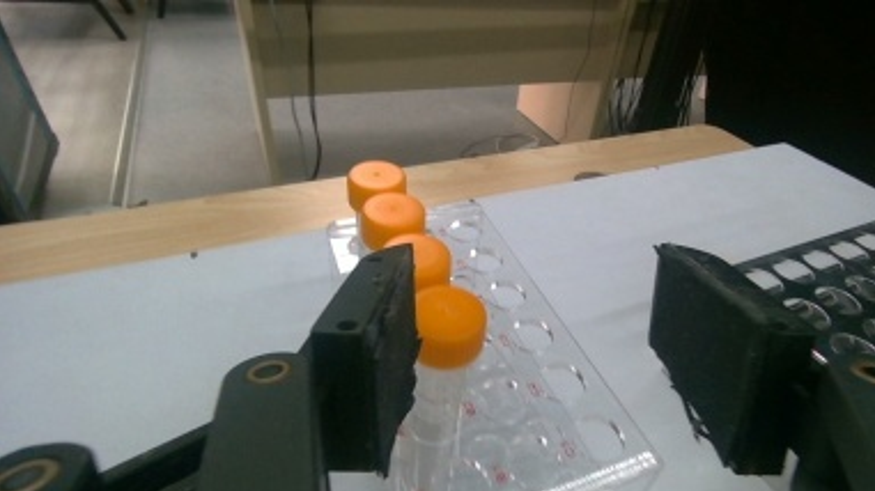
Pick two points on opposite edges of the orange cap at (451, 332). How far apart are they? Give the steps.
Physical size: about 2.1 cm
Endpoints: (451, 287), (451, 368)
Size in pixels = 368 - 287 = 81 px
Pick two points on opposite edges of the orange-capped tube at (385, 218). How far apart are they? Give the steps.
Physical size: about 2.1 cm
Endpoints: (360, 228), (420, 205)
Size in pixels = sqrt((420 - 360)^2 + (228 - 205)^2) = 64 px
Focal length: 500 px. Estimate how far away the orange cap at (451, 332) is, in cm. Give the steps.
Depth = focal length * physical size / size in pixels = 500 * 2.1 / 81 = 13.0 cm
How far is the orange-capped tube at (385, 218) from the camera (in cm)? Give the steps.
Depth = focal length * physical size / size in pixels = 500 * 2.1 / 64 = 16.4 cm
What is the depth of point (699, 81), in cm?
144.0
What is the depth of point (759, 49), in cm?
122.2
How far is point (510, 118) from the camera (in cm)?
227.2
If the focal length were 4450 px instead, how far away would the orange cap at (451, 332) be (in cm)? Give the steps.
Depth = focal length * physical size / size in pixels = 4450 * 2.1 / 81 = 115.4 cm
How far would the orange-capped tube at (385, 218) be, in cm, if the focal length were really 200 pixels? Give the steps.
Depth = focal length * physical size / size in pixels = 200 * 2.1 / 64 = 6.6 cm
